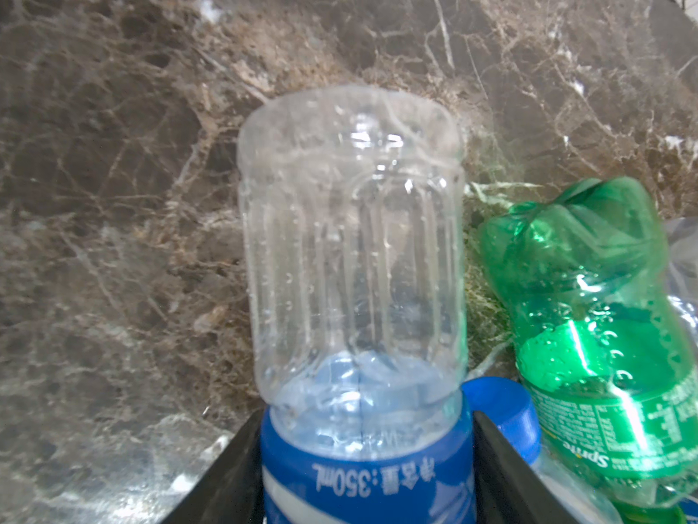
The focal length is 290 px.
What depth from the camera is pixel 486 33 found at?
0.490ft

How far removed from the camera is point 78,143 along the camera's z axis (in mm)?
103

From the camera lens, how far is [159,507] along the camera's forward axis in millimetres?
106

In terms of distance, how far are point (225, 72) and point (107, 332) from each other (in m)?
0.097

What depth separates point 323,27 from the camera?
0.126m

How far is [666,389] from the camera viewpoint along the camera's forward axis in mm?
93

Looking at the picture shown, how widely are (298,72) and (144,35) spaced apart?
53 mm

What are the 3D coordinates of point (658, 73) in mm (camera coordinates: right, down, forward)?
(215, -122, 189)

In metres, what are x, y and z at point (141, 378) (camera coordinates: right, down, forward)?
(-0.071, 0.038, 0.106)

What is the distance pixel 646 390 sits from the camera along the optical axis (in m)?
0.094

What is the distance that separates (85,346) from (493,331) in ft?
0.551

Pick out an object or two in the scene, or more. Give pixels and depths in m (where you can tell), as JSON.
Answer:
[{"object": "clear bottle", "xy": [356, 249]}, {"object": "blue cap", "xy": [503, 417], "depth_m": 0.099}, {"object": "green bottle", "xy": [596, 339], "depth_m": 0.100}]

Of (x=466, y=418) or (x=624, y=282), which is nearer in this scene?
(x=466, y=418)

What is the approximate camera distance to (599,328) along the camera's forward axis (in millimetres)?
99

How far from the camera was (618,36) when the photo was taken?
0.585 feet

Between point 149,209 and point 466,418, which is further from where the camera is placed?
point 149,209

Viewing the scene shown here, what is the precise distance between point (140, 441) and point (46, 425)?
0.088ft

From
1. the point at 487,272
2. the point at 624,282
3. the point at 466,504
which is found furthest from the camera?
the point at 487,272
